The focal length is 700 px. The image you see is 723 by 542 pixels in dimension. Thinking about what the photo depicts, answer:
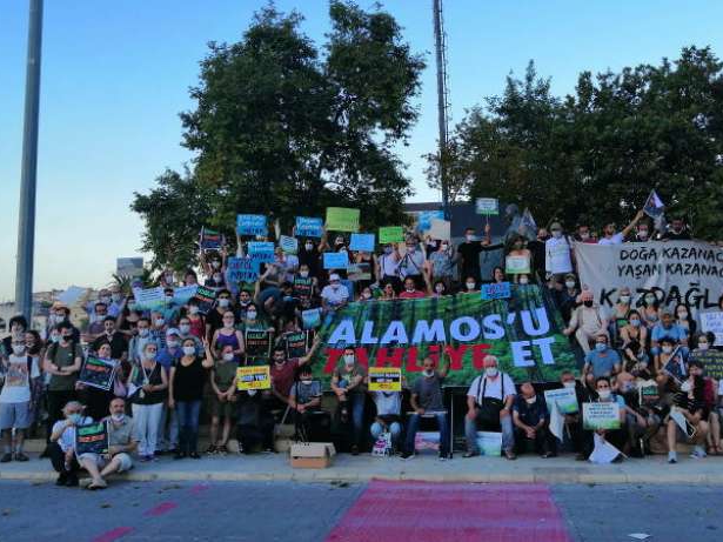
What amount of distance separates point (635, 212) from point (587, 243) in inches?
367

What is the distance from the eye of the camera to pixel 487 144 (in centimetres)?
2596

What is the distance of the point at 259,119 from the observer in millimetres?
21839

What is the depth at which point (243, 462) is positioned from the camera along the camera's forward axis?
36.1 ft

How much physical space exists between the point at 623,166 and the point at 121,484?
18691mm

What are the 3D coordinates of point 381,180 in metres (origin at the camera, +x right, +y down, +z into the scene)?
(0.70, -3.15, 24.29)

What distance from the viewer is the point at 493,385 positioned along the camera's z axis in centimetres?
1144

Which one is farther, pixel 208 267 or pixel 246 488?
pixel 208 267

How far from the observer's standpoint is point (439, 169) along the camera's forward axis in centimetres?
2873

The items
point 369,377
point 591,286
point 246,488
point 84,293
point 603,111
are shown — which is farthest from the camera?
point 603,111

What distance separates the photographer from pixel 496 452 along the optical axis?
1116 centimetres

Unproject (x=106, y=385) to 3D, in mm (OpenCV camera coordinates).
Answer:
(-4117, 1844, 11540)

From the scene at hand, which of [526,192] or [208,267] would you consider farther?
[526,192]

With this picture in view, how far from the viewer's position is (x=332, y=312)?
13580 millimetres

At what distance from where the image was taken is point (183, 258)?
30272 mm

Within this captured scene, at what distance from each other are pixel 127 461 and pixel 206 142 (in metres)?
17.0

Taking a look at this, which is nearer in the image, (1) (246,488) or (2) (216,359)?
(1) (246,488)

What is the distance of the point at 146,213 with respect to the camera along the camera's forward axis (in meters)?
31.8

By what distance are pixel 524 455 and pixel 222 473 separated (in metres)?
4.72

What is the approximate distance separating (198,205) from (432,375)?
2123 cm

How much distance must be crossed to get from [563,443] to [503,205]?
1397 cm

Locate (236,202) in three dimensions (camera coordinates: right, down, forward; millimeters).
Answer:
(-3955, -2170, 22492)

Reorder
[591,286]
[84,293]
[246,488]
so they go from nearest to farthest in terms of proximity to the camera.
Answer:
[246,488], [591,286], [84,293]
